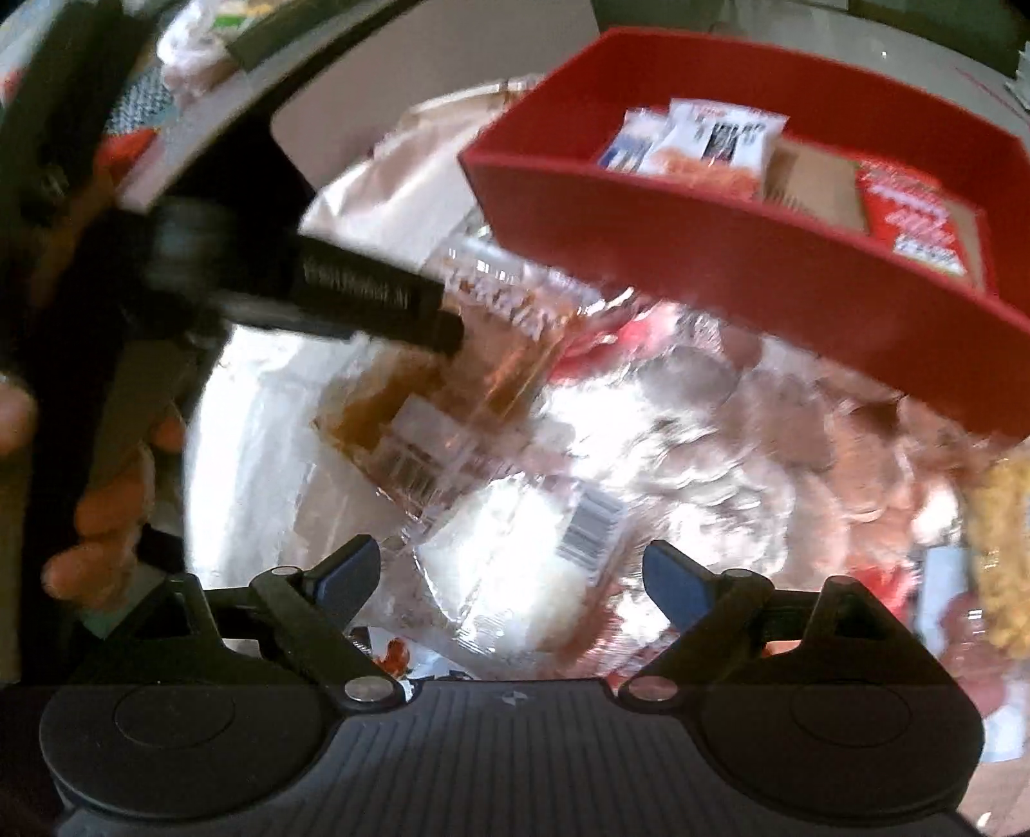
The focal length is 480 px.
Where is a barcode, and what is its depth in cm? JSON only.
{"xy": [595, 527], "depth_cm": 18.0}
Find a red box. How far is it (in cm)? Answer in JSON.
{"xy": [770, 268], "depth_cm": 15.2}
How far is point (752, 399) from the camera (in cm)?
17.8
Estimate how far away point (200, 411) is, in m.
0.266
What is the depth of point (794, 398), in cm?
17.2
